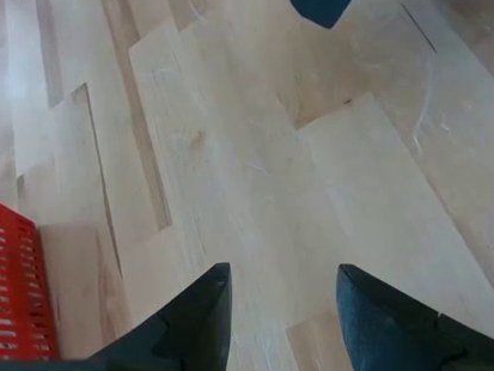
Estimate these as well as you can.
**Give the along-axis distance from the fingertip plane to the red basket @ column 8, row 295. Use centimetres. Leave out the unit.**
9.8

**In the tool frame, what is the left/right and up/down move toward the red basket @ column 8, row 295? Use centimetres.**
15.1 left, then 6.6 down

